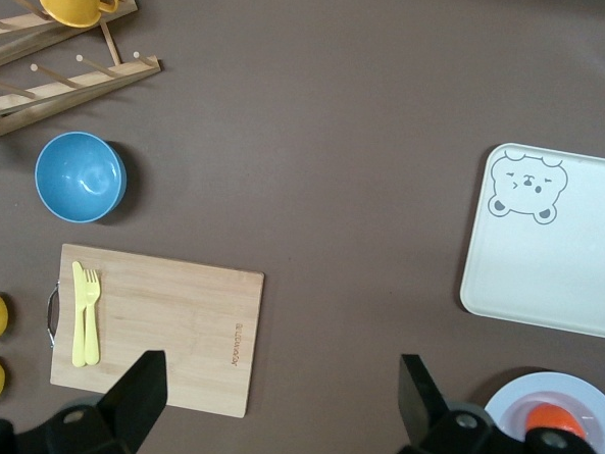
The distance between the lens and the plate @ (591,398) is fifty-eight centimetres.
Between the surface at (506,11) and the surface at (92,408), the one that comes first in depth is the surface at (92,408).
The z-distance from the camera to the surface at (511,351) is sixty-one centimetres.
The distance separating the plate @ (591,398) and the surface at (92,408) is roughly seventy-one centimetres.
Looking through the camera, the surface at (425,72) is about sixty centimetres away.
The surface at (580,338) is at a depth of sixty centimetres.
